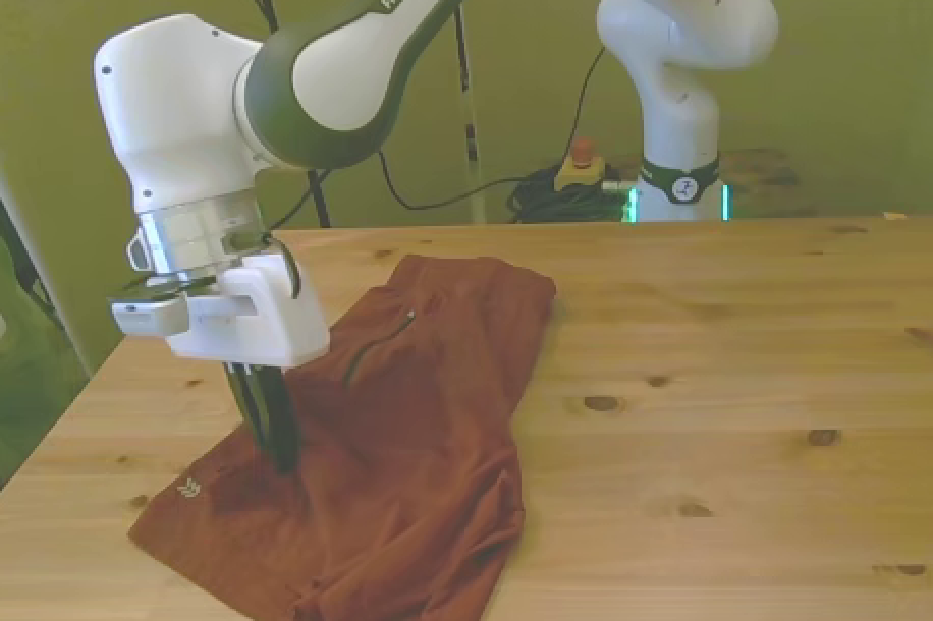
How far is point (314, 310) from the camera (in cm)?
55.8
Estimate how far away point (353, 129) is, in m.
0.529
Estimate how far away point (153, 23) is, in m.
0.540
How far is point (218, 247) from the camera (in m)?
0.565
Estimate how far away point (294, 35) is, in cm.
51.7
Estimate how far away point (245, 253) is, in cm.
56.7
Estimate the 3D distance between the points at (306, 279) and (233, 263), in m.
0.054
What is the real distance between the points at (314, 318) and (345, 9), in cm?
21.4
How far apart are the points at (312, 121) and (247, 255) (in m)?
0.117
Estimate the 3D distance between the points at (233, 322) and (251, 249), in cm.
6.0
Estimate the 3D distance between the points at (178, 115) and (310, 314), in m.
0.164
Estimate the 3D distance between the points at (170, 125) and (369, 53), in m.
0.147
